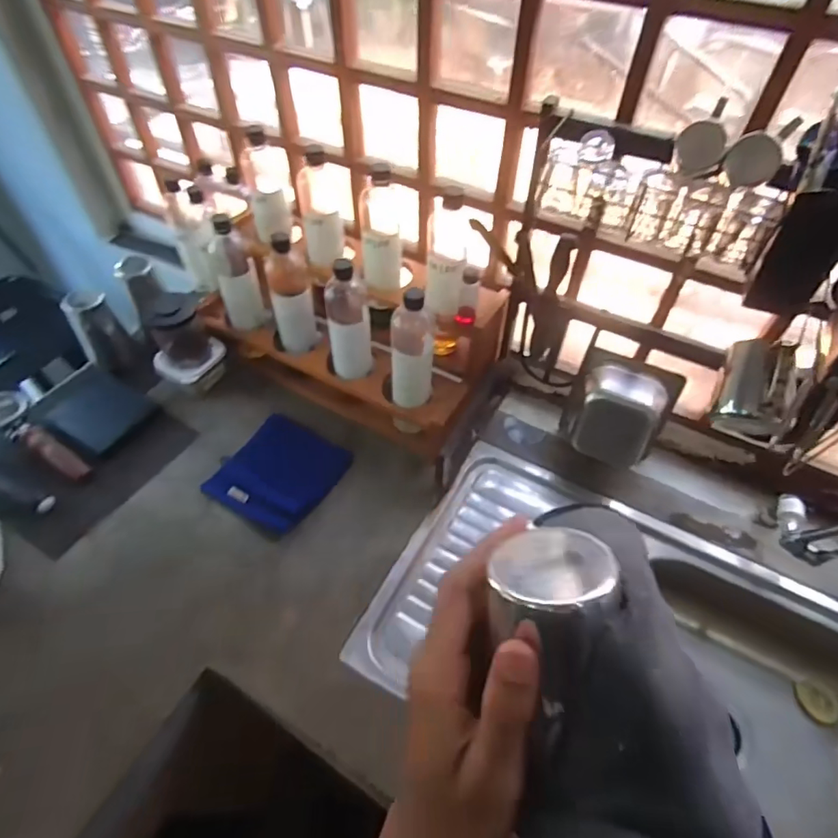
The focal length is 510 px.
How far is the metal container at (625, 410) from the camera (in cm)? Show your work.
Opposite edges: (639, 372), (607, 465)
Real size ~ 15.9 cm
Apparent size = sqrt((639 - 607)**2 + (465 - 372)**2) = 98 px
Depth = focal length * real size / apparent size = 510 * 15.9 / 98 = 82.7 cm
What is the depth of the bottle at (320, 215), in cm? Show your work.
Opposite edges: (307, 146), (329, 271)
Real size ~ 20.8 cm
Apparent size = sqrt((329 - 307)**2 + (271 - 146)**2) = 127 px
Depth = focal length * real size / apparent size = 510 * 20.8 / 127 = 83.5 cm
